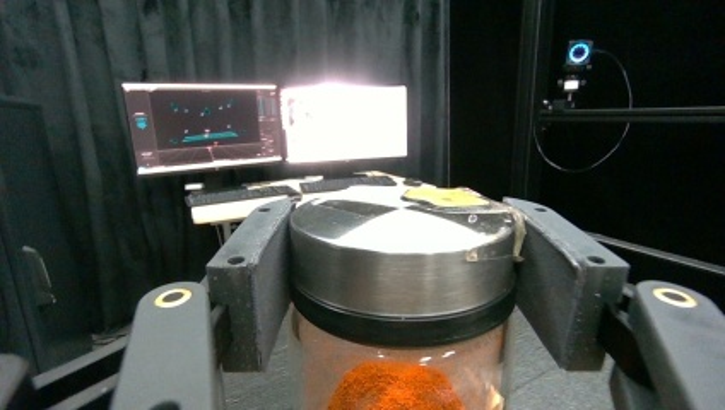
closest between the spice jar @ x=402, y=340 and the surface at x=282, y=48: spice jar @ x=402, y=340
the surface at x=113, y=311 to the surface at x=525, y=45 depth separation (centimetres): 61.7
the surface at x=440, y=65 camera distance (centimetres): 232.7
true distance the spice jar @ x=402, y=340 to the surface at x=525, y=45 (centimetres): 140.6
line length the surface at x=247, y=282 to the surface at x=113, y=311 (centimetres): 223.6
